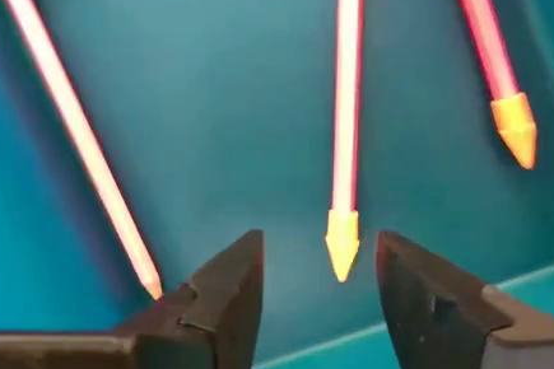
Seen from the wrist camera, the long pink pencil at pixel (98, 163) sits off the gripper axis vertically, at 0.008 m up.
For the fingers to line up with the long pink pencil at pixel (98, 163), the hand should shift 0.083 m to the left.
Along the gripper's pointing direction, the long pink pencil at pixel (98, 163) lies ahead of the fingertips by 0.053 m.
